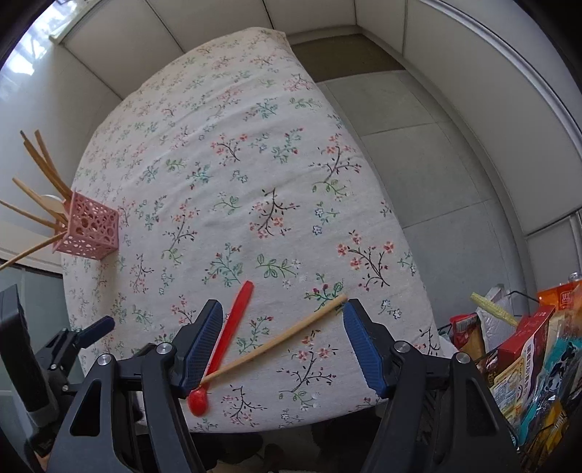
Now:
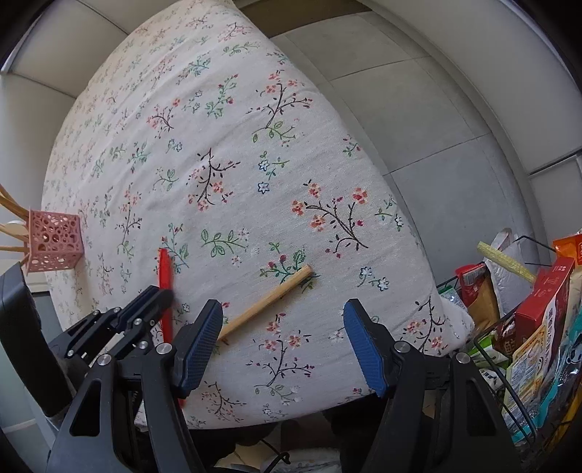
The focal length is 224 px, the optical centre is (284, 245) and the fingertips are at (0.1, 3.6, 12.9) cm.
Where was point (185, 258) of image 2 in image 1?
[237, 275]
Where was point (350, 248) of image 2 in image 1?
[377, 285]
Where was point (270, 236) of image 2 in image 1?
[318, 268]
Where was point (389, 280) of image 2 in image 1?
[401, 311]
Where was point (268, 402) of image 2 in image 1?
[288, 407]
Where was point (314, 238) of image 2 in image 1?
[351, 274]
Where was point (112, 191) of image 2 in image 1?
[165, 200]
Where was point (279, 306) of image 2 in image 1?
[316, 324]
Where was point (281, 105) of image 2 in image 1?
[338, 166]
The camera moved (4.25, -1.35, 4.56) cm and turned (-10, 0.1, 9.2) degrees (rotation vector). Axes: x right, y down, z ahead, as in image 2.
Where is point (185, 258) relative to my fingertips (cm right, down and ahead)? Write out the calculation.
In image 1: (237, 275)
Lens distortion: too large to triangulate
Estimated depth ≈ 18.7 cm
Right of the camera ≈ -8.9 cm
Down from the camera ≈ 1.1 cm
Offset = (right, down, depth) - fingertips = (-8.9, 1.1, 18.7) - (0.1, 3.6, 12.9) = (-9.0, -2.5, 5.8) cm
Between the fingers? no
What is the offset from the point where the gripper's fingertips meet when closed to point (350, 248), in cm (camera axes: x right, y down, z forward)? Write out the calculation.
In image 1: (377, 285)
Lens distortion: too large to triangulate
Estimated depth ≈ 15.2 cm
Right of the camera = (x - centre x) × depth / focal length = (350 - 284) × 15.2 / 224 = 4.5 cm
Down from the camera = (y - centre y) × depth / focal length = (248 - 245) × 15.2 / 224 = 0.2 cm
Offset = (right, down, depth) - fingertips = (4.5, 0.2, 15.2) - (0.1, 3.6, 12.9) = (4.4, -3.4, 2.3) cm
Between the fingers? no
